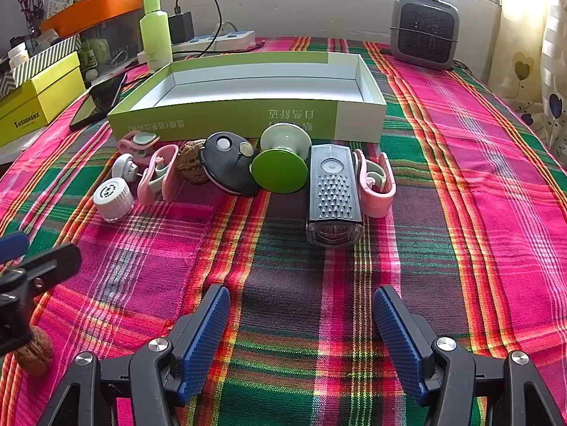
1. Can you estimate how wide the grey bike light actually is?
approximately 25 mm
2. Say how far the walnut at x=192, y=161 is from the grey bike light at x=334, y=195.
approximately 91 mm
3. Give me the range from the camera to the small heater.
approximately 336 mm
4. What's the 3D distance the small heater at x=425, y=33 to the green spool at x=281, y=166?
approximately 400 mm
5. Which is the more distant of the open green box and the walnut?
the open green box
